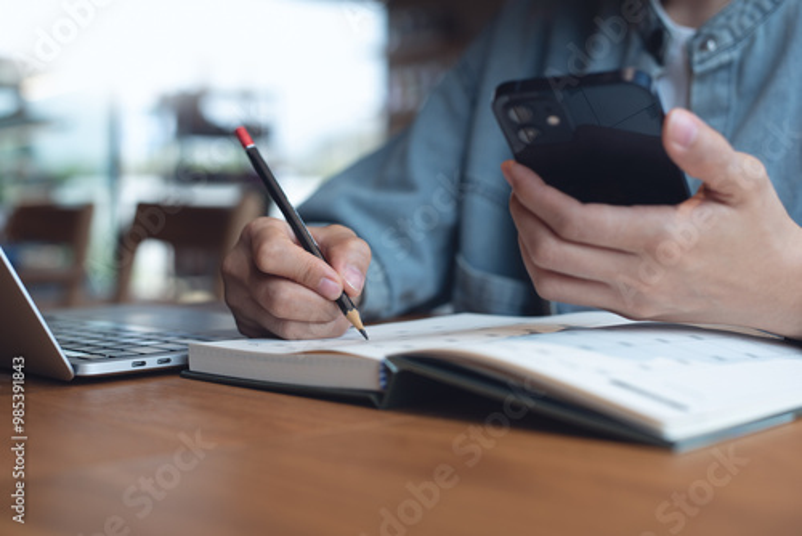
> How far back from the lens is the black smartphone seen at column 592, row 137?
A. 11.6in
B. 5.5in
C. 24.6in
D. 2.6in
C
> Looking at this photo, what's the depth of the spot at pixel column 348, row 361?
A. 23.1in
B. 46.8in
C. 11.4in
A
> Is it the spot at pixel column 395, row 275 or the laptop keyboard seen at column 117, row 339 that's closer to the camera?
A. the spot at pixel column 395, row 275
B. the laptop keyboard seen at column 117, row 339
B
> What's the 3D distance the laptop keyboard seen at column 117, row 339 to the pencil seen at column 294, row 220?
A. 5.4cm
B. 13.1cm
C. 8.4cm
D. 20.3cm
B
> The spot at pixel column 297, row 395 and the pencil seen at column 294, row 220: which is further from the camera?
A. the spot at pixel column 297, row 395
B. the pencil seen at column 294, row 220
B
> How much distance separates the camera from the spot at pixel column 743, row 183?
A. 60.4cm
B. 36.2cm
A
